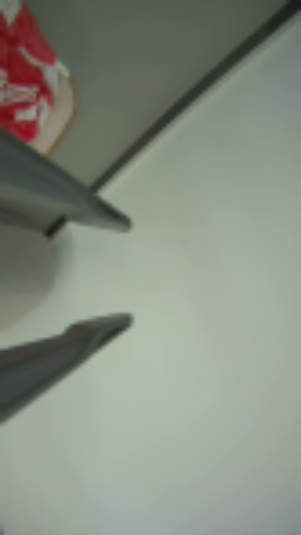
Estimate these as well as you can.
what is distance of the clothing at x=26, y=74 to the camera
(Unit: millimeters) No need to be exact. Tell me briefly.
Roughly 326 mm from the viewpoint.
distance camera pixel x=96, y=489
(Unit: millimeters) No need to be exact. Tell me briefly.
Roughly 713 mm.
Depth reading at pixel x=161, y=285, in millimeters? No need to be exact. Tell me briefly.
597 mm.
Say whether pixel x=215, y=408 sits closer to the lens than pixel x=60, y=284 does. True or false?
true
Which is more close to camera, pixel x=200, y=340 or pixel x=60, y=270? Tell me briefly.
Pixel x=200, y=340, it seems.
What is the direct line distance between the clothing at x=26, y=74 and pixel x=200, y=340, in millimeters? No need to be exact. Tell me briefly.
Straight line: 661 mm.
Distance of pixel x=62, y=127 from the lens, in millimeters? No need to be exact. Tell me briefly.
Maybe 386 mm.
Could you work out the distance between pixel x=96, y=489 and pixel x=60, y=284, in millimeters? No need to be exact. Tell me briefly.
Approximately 781 mm.
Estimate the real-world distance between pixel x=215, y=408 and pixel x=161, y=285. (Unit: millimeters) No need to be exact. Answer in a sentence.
My estimate is 344 mm.
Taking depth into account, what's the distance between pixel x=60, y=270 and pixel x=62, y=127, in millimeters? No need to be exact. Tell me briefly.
Around 574 mm, point to point.
